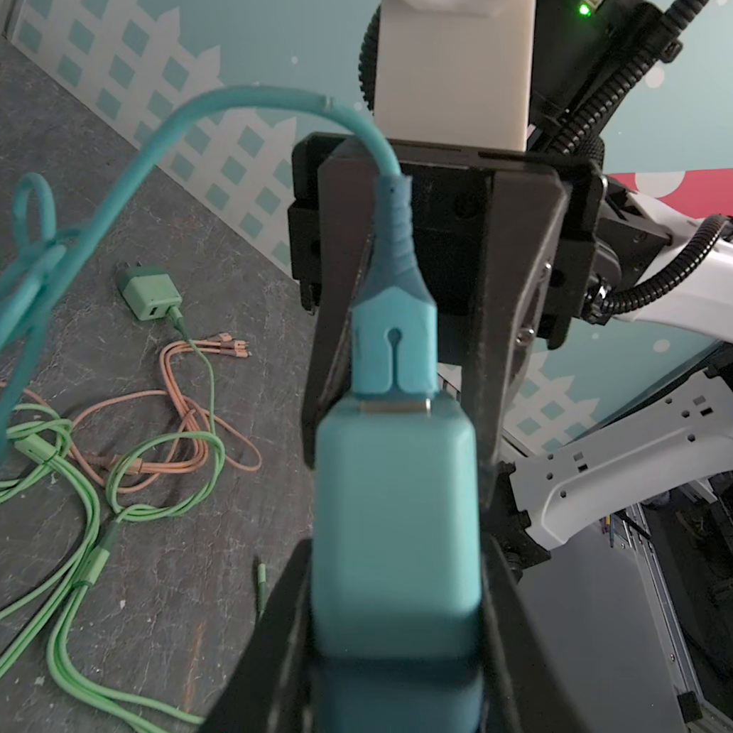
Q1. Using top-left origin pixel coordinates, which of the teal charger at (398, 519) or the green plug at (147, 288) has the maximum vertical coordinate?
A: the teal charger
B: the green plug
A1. A

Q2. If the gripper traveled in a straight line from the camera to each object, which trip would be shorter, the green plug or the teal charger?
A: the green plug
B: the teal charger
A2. B

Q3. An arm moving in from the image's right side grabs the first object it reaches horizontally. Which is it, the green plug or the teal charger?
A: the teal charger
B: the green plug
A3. A

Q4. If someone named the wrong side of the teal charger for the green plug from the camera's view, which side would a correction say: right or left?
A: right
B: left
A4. B

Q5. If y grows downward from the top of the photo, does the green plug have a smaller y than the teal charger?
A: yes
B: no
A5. A

